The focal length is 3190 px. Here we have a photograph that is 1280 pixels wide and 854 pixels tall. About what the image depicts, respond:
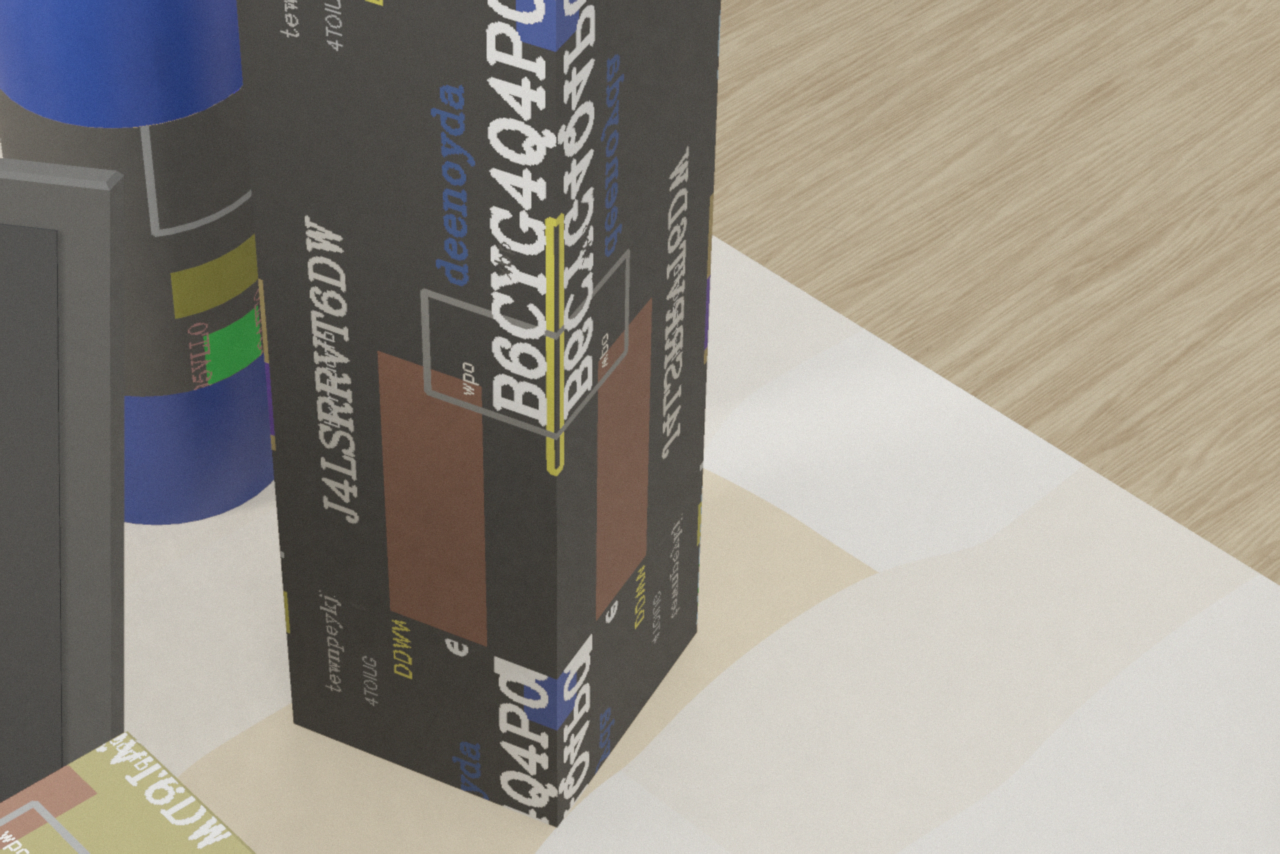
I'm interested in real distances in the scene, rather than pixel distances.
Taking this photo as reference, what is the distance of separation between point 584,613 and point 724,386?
15.3 centimetres

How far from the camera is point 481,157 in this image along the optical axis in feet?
1.90

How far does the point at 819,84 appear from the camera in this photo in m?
2.36

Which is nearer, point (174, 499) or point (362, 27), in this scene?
point (362, 27)

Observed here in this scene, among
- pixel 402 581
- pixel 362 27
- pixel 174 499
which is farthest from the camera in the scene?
pixel 174 499

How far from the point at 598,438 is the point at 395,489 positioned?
4.4cm

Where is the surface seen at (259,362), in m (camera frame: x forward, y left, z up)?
(0.743, 0.089, 0.015)

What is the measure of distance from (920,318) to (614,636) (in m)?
1.49

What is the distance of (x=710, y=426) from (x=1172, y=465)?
4.234ft

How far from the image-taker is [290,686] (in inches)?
27.52

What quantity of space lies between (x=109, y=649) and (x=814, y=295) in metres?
1.62

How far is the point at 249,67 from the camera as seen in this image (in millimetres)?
592

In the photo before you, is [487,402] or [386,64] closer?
[386,64]

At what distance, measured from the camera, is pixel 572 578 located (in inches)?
25.38

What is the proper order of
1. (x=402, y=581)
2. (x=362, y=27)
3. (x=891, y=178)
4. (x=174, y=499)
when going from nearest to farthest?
(x=362, y=27), (x=402, y=581), (x=174, y=499), (x=891, y=178)

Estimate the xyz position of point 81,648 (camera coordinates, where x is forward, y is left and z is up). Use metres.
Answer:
(0.560, 0.098, -0.039)

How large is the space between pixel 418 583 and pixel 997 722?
14.1cm

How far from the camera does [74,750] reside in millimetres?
568

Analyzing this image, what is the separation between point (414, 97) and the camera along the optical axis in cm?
57.7

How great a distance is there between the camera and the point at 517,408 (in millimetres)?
613

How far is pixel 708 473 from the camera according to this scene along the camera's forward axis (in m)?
0.77

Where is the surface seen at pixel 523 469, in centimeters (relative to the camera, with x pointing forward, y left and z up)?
(62.2, 2.3, -0.8)

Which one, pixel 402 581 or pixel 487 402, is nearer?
pixel 487 402
